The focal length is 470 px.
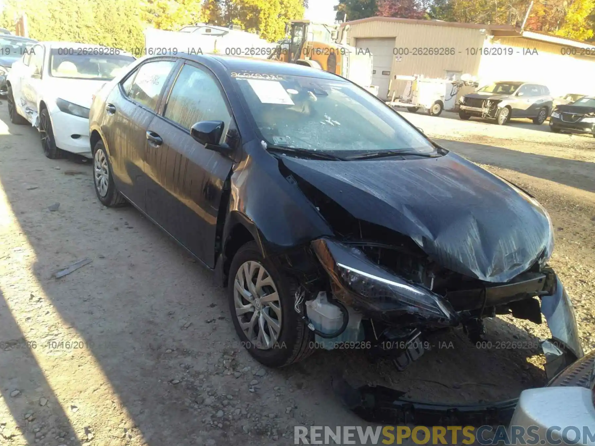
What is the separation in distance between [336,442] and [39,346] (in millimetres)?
1850

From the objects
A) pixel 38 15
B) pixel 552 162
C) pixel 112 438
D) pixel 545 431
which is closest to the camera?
pixel 545 431

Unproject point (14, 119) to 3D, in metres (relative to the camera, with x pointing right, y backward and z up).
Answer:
(-5.54, -9.35, 2.02)

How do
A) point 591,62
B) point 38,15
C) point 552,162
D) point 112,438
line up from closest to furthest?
point 112,438 < point 552,162 < point 38,15 < point 591,62

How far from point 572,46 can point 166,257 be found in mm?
30411

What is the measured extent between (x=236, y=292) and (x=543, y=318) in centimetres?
237

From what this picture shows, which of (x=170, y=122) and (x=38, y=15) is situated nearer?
(x=170, y=122)

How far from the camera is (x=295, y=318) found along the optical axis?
250 cm

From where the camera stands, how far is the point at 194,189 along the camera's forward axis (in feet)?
10.7

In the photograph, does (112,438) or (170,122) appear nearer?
(112,438)

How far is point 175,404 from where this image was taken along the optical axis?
249 cm

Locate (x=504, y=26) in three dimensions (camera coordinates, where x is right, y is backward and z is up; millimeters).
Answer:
(9990, -22817, 9520)

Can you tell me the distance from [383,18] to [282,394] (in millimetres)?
27501

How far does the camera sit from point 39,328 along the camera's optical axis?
119 inches

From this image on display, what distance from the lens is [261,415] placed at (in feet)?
8.11

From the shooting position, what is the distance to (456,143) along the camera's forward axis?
12.3 meters

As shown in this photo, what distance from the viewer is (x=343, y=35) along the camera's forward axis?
19.7 meters

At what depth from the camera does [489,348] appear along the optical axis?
126 inches

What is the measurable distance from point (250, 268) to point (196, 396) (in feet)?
2.48

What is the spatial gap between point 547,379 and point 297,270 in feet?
4.68

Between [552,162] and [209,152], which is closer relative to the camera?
[209,152]

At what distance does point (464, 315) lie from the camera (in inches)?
94.9

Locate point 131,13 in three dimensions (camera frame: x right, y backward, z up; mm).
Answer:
(-8980, -25700, 11326)
